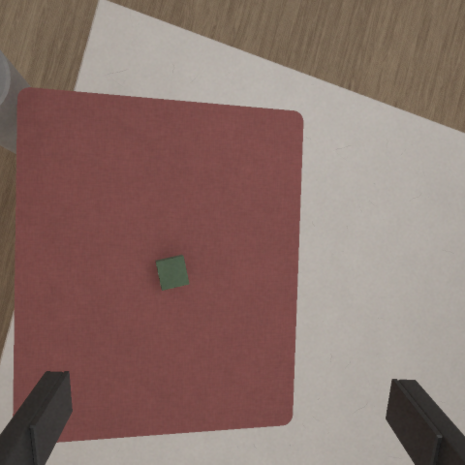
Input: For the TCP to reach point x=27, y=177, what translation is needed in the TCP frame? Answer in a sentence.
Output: Relative to the gripper's fingertips, point x=27, y=177 is positioned 20 cm to the left, 4 cm up and 29 cm forward.
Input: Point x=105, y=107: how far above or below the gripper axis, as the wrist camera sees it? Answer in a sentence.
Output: In the gripper frame, point x=105, y=107's up/down displacement from the approach line is 12 cm up.
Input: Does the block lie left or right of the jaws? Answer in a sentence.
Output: To bring the tool in line with the block, nudge it left.
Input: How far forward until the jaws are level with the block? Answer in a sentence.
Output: Depth-wise, along the approach, the block lies in front of the fingers by 28 cm.
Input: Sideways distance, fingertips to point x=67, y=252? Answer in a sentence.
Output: To be in line with point x=67, y=252, the fingertips should slide 16 cm to the left.
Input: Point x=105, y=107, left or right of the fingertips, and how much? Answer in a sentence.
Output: Measured sideways from the fingers, the position of point x=105, y=107 is 12 cm to the left.
